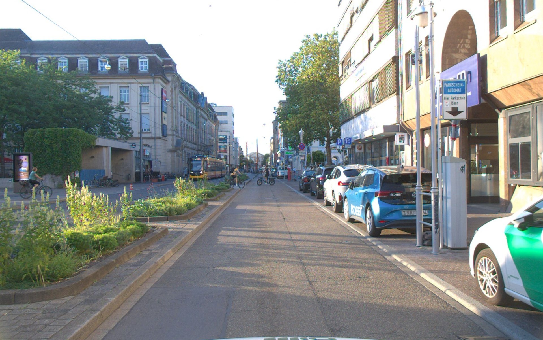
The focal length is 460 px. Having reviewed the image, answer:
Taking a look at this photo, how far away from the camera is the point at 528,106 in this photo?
12939 millimetres

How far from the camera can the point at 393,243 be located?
942 centimetres

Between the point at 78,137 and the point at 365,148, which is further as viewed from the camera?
the point at 78,137

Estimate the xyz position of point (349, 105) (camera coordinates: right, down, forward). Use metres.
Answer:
(5.80, -4.64, 35.93)

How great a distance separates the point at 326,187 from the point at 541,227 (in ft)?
47.6

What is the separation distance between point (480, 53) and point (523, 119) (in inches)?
103

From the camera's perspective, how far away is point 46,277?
5.50 meters

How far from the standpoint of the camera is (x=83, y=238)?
707 centimetres

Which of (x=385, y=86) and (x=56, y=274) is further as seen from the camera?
(x=385, y=86)

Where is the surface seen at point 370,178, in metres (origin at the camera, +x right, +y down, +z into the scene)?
(2.34, 0.27, 11.37)

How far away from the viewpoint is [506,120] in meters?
14.3

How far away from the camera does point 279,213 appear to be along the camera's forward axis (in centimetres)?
1609

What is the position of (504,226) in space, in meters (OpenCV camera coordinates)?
(2.54, 0.63, 5.08)

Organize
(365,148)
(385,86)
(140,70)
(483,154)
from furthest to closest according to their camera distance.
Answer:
(140,70) → (365,148) → (385,86) → (483,154)

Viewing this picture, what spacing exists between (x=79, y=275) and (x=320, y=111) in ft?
156

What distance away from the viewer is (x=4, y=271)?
19.1 feet

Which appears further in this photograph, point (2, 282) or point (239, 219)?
point (239, 219)

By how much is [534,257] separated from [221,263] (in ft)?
15.3

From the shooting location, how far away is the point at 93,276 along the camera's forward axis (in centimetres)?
580

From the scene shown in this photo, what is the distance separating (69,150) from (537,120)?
36.8 metres

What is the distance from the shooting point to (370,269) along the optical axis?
23.3 ft

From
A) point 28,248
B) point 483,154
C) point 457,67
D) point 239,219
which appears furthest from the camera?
point 483,154

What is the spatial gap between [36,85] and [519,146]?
4232cm
